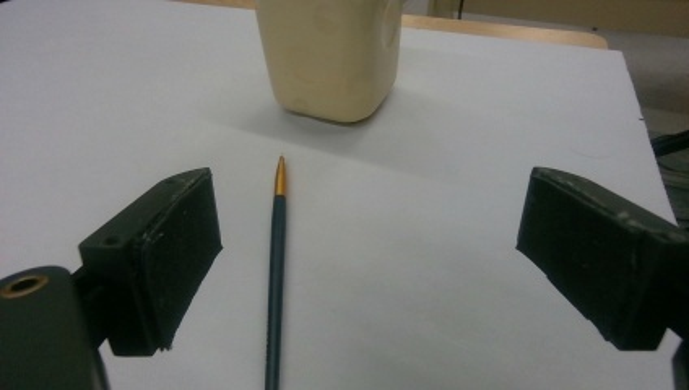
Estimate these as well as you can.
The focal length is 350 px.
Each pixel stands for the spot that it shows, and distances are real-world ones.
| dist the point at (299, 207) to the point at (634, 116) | 24.5 centimetres |
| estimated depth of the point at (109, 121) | 28.5 centimetres |
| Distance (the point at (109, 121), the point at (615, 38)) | 251.2 centimetres |
